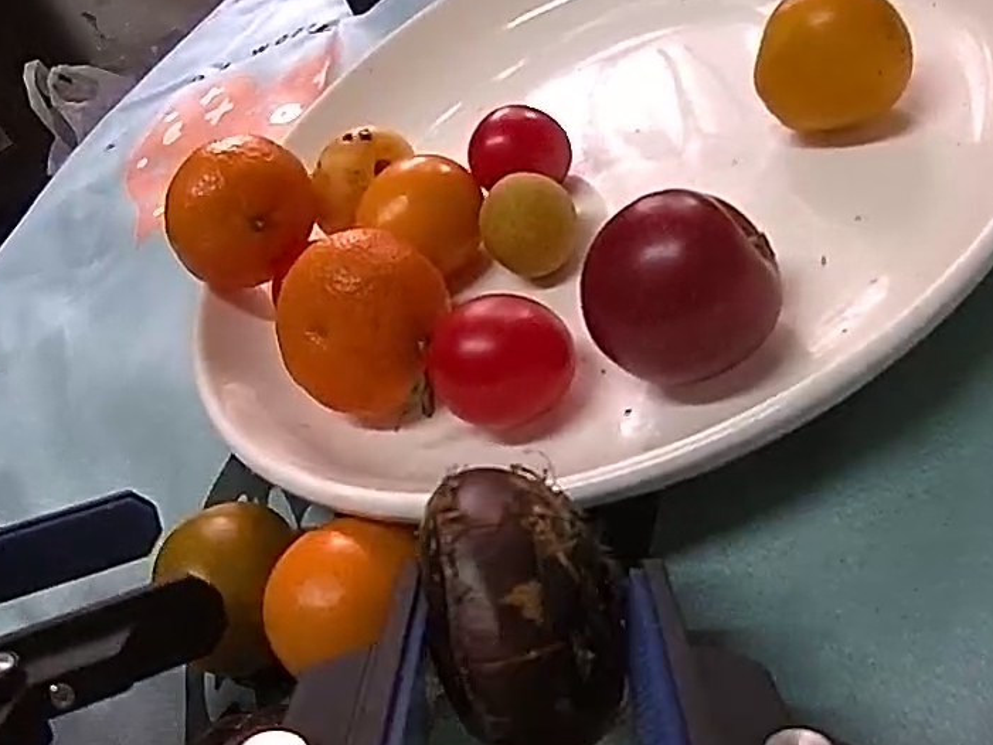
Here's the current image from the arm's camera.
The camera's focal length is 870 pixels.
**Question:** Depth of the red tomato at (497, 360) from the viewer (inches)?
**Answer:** Approximately 7.1 inches

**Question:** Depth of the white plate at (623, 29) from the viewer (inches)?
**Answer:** Approximately 11.7 inches

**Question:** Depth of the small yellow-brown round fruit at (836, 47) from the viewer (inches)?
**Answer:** Approximately 7.5 inches

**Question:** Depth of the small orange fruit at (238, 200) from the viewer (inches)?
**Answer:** Approximately 9.2 inches

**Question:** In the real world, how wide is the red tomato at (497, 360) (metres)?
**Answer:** Approximately 0.032 metres

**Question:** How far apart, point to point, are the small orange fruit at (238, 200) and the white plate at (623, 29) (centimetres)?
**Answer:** Approximately 15.1 centimetres

